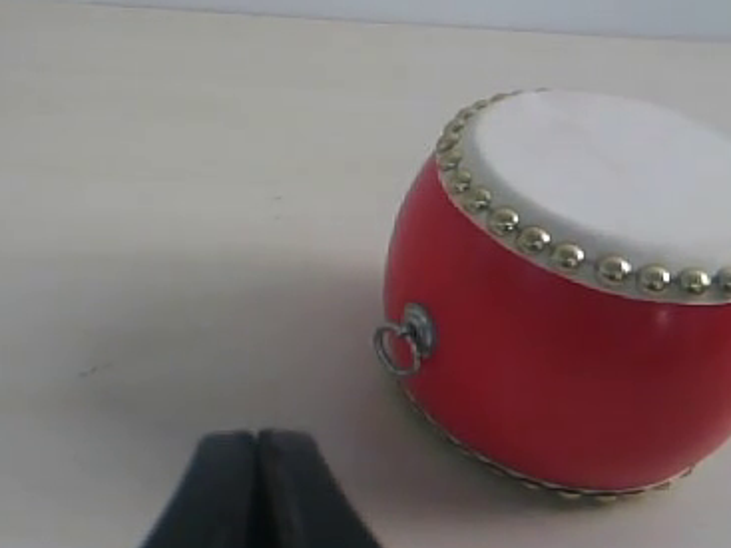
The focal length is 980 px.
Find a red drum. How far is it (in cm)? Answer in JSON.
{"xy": [596, 266], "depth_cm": 28.7}
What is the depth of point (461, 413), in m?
0.333
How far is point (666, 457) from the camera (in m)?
0.318
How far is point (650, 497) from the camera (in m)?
0.349
